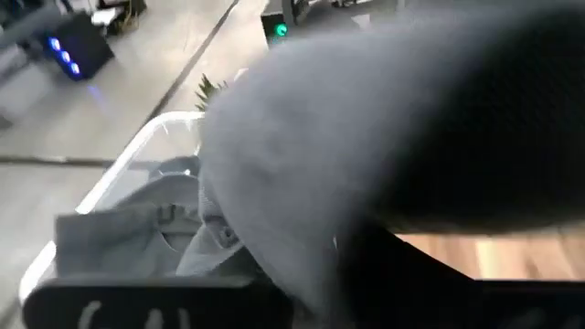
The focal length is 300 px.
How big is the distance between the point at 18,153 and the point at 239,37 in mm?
2119

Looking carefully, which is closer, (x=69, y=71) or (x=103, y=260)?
(x=103, y=260)

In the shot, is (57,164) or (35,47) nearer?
(57,164)

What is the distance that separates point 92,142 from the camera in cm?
222.1

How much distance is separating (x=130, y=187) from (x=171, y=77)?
261.1cm

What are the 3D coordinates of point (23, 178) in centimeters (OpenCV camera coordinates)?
(-192.1, 7.9, 207.4)

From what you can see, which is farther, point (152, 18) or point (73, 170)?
point (152, 18)

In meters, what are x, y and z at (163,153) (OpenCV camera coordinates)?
(-0.183, -0.019, 0.411)

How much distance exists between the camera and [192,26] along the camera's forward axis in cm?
340.3

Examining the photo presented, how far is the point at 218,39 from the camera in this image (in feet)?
9.84

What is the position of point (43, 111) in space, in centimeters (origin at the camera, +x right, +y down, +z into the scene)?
(-229.0, -50.7, 267.0)

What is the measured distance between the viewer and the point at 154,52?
3106 millimetres

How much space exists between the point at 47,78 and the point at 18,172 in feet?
4.99

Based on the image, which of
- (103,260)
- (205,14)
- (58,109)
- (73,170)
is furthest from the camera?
(205,14)

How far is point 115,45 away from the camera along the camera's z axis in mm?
3434

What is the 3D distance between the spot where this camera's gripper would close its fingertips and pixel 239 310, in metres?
0.08

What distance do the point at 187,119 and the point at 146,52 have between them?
3306 millimetres

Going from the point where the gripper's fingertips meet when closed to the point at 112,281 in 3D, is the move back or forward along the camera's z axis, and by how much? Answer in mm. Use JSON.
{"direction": "back", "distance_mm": 75}

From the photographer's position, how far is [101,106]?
2.55m

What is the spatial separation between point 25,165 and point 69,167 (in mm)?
437

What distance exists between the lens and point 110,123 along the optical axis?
2.34 meters

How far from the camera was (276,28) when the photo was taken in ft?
6.20

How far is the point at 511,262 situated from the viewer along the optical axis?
0.35 metres

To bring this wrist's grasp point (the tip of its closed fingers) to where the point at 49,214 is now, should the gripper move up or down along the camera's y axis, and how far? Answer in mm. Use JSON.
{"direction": "down", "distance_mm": 266}

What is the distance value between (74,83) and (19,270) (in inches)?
83.43

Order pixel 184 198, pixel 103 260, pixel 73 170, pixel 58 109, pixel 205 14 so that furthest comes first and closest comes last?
pixel 205 14
pixel 58 109
pixel 73 170
pixel 184 198
pixel 103 260

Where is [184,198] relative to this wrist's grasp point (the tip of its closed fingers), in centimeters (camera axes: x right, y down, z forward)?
(-14.6, 2.0, 25.5)
